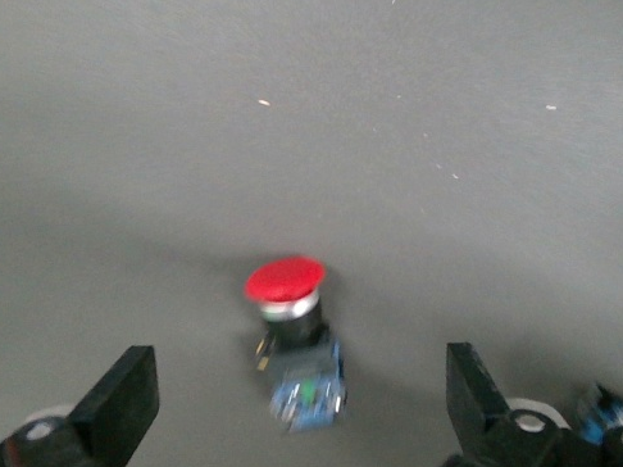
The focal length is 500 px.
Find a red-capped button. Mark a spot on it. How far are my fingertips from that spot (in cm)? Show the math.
Where the fingertips would meet: at (303, 377), depth ≈ 16.4 cm
Red-capped button: at (283, 280), depth ≈ 23.7 cm
Forward = object depth − fingertip depth = 23.7 − 16.4 = 7.3 cm
Right of the fingertips ≈ -1.4 cm
Down from the fingertips ≈ -1.9 cm
Straight-line distance = √(forward² + right² + down²) = √(7.3² + (-1.4)² + (-1.9)²) = 7.7 cm
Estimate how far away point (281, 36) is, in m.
0.245
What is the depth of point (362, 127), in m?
0.252
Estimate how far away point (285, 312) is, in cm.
23.5
